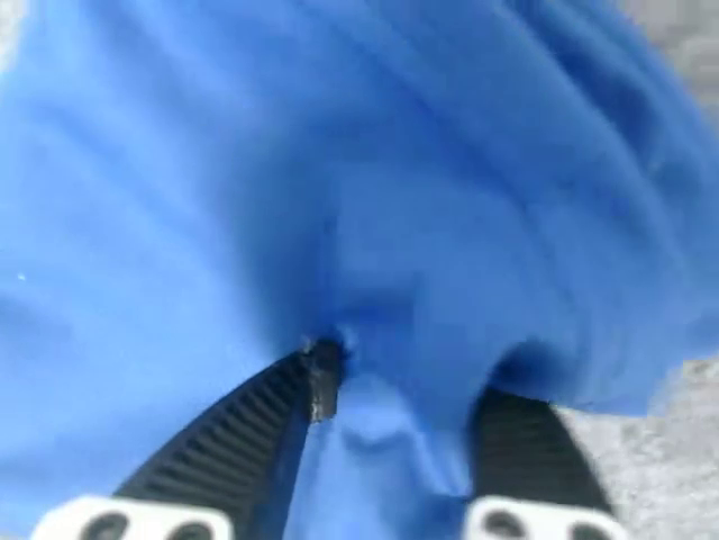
**how far away is the surface at (526, 430) from the camera in this shot
In cm, please. Number only.**
9.9

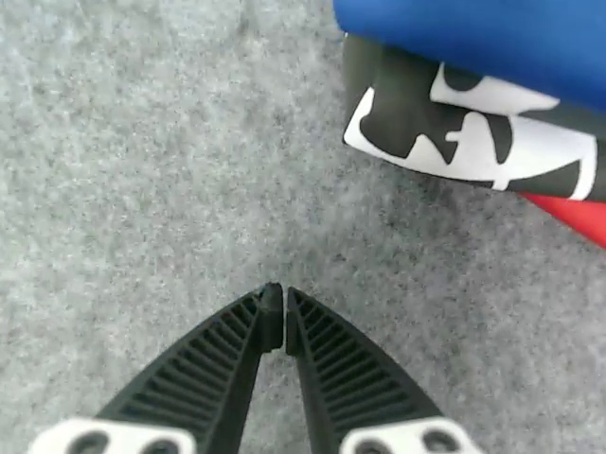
**how far away is the surface at (99, 317) from the camera in this shot
In cm, please. Number only.**
13.5

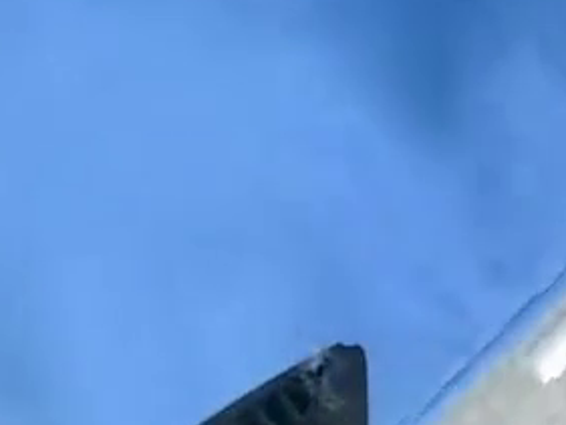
**how far away is the surface at (478, 65) from the camera in this shot
In cm, please. Number only.**
17.6

